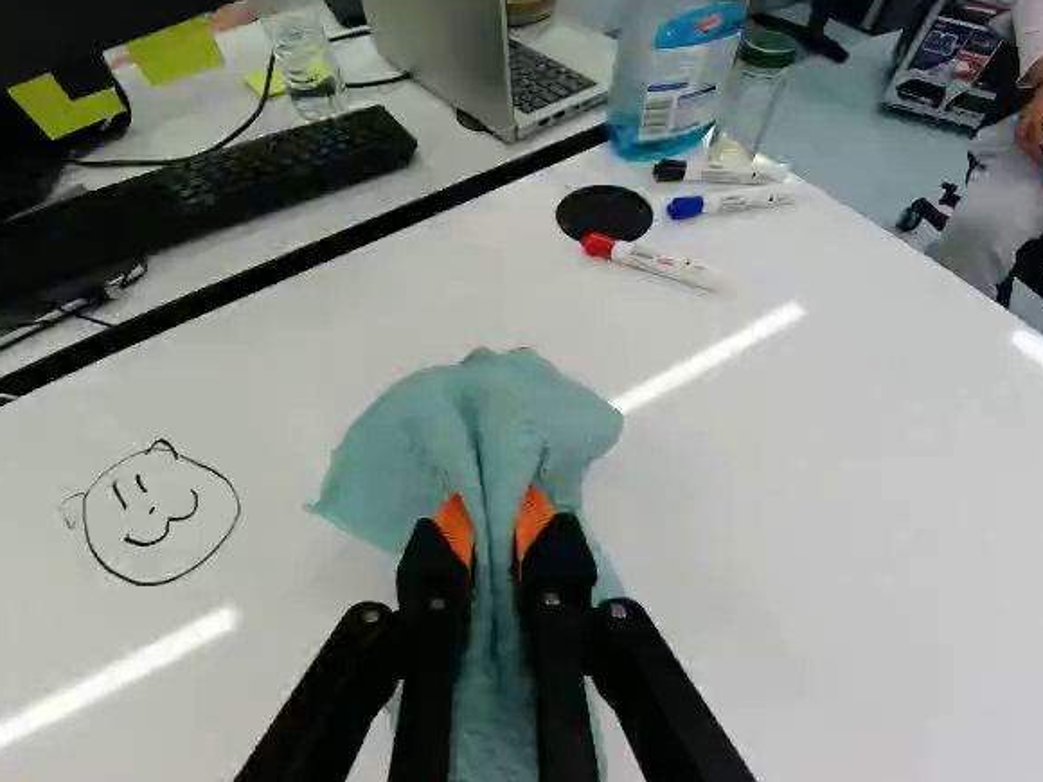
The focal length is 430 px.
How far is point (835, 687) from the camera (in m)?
0.218
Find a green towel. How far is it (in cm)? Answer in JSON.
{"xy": [479, 414], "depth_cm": 18.2}
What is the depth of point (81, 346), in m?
0.365
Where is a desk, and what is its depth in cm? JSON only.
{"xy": [856, 522], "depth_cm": 25.6}
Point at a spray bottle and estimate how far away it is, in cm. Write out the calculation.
Position in the image: (677, 71)
Edge pixels: (615, 57), (728, 80)
Size in the image = √((728 − 615)² + (80 − 57)²) = 115 px
Actual size ≈ 10.9 cm
Distance = focal length × actual size / size in the image = 430 × 10.9 / 115 = 40.8 cm
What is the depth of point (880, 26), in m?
2.233
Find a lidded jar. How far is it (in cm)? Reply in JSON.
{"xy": [754, 94], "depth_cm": 37.3}
